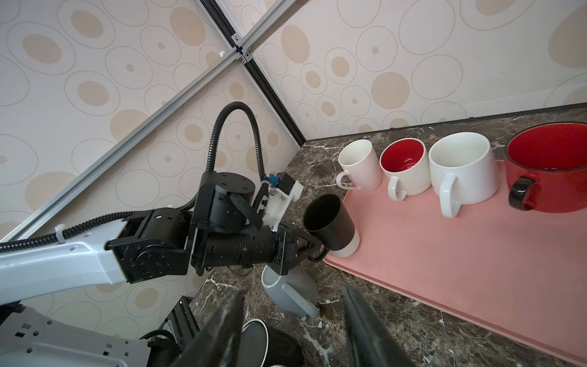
- Taking pixel (430, 62) as the reference, how far behind it is pixel (161, 172) in depth, in inches?
= 6.0
- farther from camera: pixel (492, 193) or pixel (182, 304)?
= pixel (182, 304)
- How long would a straight line from pixel (115, 305) to pixel (182, 304) be, in inches?
= 6.8
- How much farther from the viewer is pixel (270, 69) than pixel (451, 317), in inches?
= 19.2
- What's the camera depth reading for pixel (115, 305), in inches?
= 22.7
